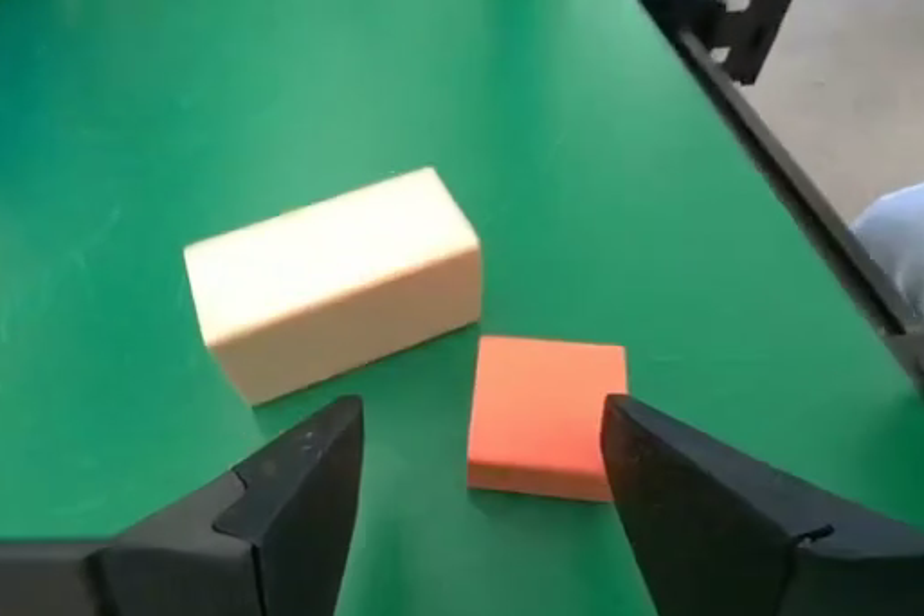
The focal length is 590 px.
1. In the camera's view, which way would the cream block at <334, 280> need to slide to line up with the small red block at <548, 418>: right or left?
Right.
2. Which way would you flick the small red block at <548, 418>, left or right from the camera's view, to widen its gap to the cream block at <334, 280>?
Right.
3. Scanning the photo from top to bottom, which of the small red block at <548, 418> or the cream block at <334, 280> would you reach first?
The cream block.
